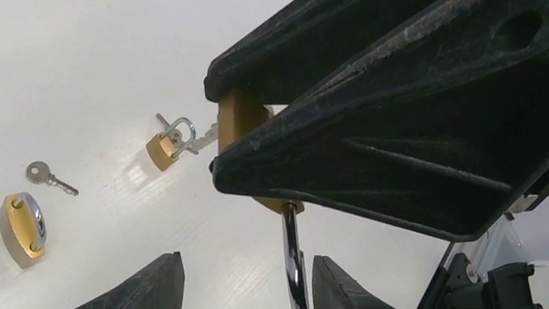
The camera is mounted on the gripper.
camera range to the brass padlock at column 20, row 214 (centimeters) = 31.3
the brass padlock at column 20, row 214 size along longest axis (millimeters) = 51
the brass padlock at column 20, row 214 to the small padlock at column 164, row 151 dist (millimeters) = 142
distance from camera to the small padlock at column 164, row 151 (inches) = 16.4
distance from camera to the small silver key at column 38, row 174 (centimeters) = 36.5
